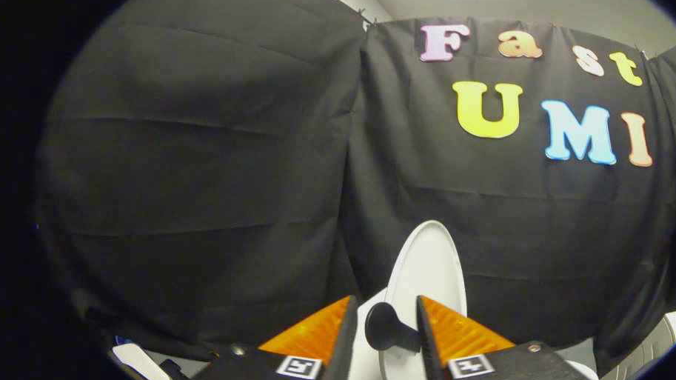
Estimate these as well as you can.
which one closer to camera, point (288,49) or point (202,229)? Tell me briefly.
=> Comparing point (288,49) and point (202,229), the smaller distance from the camera belongs to point (202,229).
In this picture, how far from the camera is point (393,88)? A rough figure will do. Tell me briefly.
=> The range from the camera to point (393,88) is 107 cm.
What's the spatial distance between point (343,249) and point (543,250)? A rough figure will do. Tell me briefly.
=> The Euclidean distance from point (343,249) to point (543,250) measures 88 cm.
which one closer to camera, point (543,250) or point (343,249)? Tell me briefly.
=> Of point (543,250) and point (343,249), the camera is closer to point (543,250).
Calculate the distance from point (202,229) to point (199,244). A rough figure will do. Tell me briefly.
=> The real-world distance between point (202,229) and point (199,244) is approximately 6 cm.
